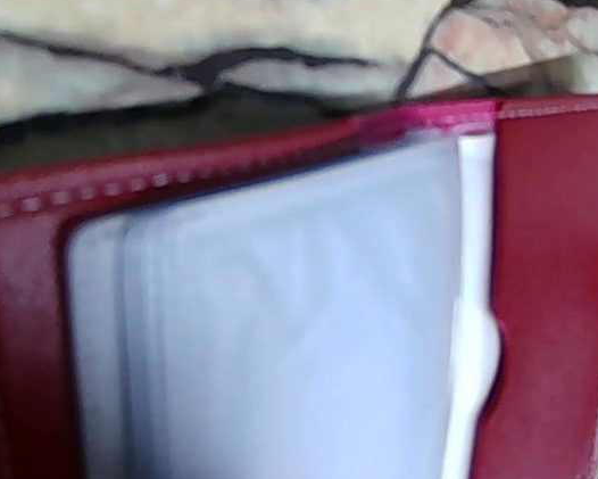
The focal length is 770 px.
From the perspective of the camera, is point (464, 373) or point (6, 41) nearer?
point (6, 41)

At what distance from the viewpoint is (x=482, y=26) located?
136 mm

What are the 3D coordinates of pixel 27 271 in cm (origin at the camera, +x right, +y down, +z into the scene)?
(-2.6, 0.3, 7.0)

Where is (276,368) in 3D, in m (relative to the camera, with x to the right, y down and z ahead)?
(-0.003, 0.016, 0.092)

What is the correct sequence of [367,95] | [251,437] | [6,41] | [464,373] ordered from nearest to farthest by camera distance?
1. [6,41]
2. [251,437]
3. [367,95]
4. [464,373]

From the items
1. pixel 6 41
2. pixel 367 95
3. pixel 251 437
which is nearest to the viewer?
pixel 6 41

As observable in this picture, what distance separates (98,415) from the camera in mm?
78

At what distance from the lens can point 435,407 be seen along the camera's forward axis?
0.124 m

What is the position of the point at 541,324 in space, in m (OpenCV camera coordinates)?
(0.051, 0.018, 0.154)

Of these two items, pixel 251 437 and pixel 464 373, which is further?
pixel 464 373

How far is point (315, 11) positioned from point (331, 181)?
26mm

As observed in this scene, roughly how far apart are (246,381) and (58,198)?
0.032 m

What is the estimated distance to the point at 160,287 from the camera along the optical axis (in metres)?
0.077

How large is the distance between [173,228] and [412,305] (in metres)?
0.046

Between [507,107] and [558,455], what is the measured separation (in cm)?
9.3

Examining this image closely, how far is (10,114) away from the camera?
7.2 centimetres

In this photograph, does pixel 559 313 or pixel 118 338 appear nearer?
pixel 118 338

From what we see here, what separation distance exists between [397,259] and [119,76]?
0.152 feet

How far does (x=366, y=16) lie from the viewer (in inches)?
4.35

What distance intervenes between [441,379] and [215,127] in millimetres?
58

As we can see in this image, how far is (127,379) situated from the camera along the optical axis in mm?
79

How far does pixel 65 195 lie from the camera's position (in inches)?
2.79

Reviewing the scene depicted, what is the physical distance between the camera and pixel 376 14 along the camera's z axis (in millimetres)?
112
